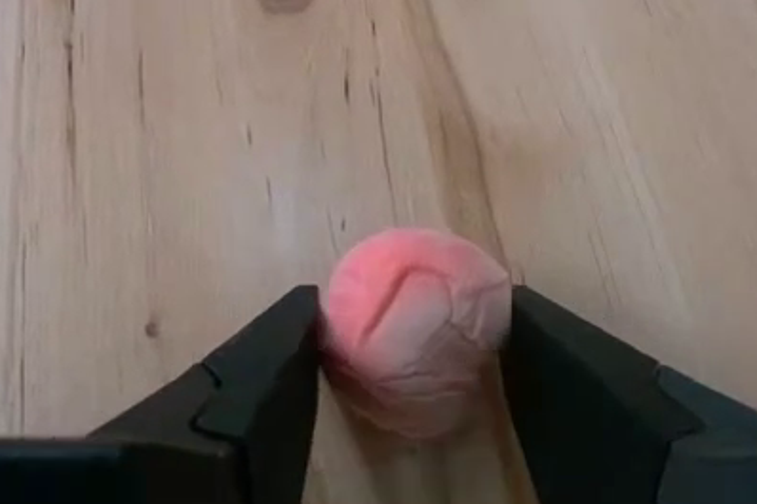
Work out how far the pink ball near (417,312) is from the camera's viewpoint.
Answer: around 9.1 centimetres
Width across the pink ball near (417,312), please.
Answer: around 2.6 centimetres
